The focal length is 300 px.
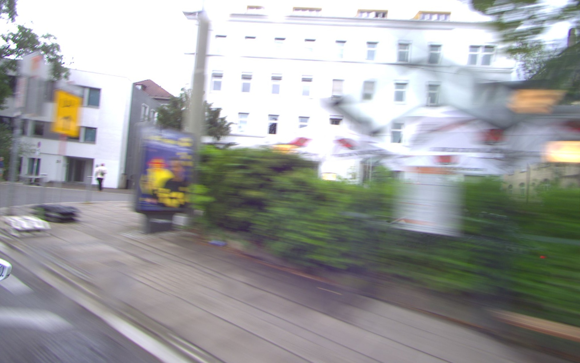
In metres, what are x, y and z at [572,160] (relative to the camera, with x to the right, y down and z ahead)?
(3.57, -0.36, 3.79)

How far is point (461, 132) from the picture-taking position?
692 cm

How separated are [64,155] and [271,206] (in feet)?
94.6

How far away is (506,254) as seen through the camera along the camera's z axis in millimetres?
3709

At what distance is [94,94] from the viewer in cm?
2685

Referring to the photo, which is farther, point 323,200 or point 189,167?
point 189,167

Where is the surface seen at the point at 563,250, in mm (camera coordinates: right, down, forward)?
(3011, 644, 3297)

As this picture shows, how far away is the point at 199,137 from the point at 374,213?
4780 mm

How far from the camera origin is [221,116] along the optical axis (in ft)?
101

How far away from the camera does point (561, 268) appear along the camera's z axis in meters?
3.27

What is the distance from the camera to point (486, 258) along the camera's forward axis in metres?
3.61

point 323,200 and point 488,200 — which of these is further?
point 323,200

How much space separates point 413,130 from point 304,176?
218 centimetres

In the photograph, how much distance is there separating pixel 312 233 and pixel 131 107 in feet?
96.9

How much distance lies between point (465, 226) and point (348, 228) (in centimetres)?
156

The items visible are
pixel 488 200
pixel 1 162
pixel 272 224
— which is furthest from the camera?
pixel 1 162

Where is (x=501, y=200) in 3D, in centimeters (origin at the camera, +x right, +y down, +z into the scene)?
(239, 11, 339)

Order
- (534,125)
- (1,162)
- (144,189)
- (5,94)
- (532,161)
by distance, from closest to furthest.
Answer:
(534,125)
(144,189)
(532,161)
(1,162)
(5,94)

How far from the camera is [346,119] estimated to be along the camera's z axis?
10.8ft

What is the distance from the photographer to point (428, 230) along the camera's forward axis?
3.84 metres

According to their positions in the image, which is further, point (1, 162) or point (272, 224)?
point (1, 162)

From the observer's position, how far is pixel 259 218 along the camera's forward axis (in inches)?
214

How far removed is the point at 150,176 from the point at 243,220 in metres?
2.34
